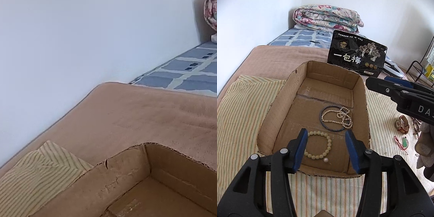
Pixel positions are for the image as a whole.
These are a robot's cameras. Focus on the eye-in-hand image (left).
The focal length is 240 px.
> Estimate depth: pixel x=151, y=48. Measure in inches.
Roughly 32.1 in
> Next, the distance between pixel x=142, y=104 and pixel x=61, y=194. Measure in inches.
Roughly 12.8 in
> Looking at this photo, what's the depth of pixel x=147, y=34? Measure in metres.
Roughly 0.790 m
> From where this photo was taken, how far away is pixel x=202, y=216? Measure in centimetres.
Roughly 23.5 cm
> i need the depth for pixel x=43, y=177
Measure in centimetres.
Roughly 38.5 cm
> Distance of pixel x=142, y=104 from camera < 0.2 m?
Nope
